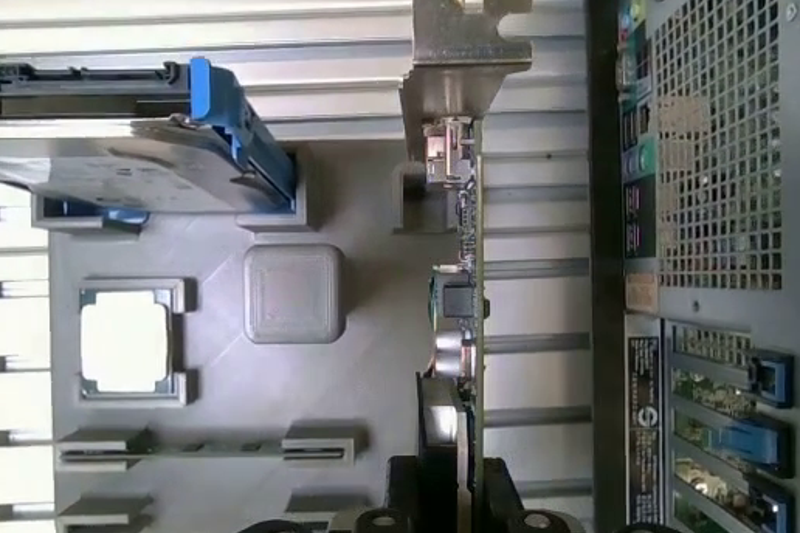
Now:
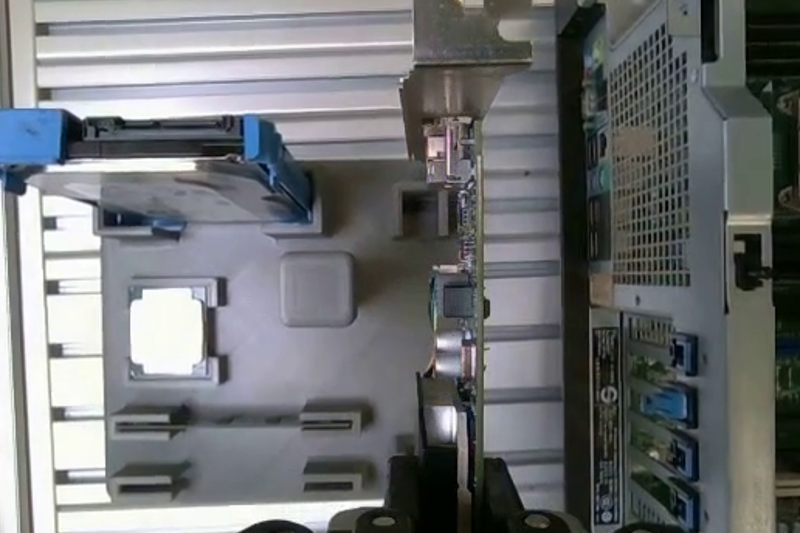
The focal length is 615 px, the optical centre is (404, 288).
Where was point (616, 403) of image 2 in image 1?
[656, 427]
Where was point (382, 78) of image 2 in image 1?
[382, 45]
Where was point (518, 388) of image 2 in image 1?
[539, 407]
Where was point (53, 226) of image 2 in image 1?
out of view
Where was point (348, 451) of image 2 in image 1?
[339, 483]
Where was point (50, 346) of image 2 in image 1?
out of view
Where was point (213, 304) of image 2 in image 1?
[179, 309]
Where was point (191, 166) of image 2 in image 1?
[126, 131]
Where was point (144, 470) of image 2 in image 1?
[98, 506]
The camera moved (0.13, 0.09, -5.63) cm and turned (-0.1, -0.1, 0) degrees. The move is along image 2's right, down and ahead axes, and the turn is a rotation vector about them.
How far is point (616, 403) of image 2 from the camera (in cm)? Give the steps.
Same point in image 1: (656, 427)
Lens distortion: small
With the camera's turn undone = (656, 427) rotated by (0.1, 0.1, 0) degrees = (657, 426)
Parallax in x = 657 - 616 = 41 px
Pixels from centre = 657 - 404 = 253 px
Depth = (focal length · move right - pixels from centre · move ahead) / parallax = (615 · 0.13 - 253 · (-5.63)) / 41 = (79.95 - (-1424.39)) / 41 = 1504.34 / 41 = 36.7 cm
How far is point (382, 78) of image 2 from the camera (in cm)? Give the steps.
Same point in image 1: (382, 45)
Lens distortion: small
With the camera's turn undone = (382, 45) rotated by (0.1, 0.1, 0) degrees = (383, 44)
Parallax in y = 44 - 78 = -34 px
Pixels from centre = 44 - 288 = -244 px
Depth = (focal length · move down - pixels from centre · move ahead) / parallax = (615 · 0.09 - (-244) · (-5.63)) / (-34) = (55.35 - 1373.72) / (-34) = -1318.37 / (-34) = 38.8 cm
